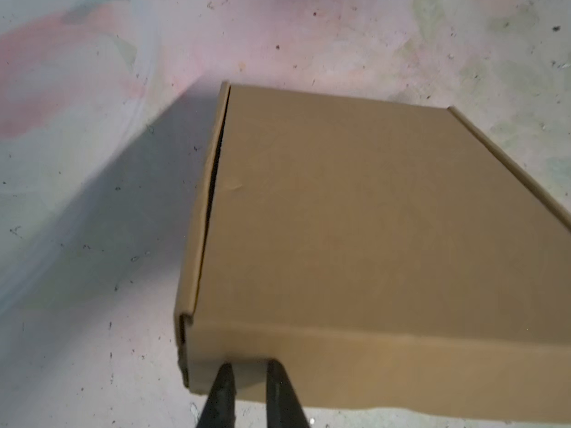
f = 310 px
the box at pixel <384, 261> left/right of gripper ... right
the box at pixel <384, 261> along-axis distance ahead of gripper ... 0.020 meters
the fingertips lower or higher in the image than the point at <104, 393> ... higher
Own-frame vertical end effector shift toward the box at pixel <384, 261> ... up
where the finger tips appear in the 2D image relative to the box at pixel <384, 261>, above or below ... below
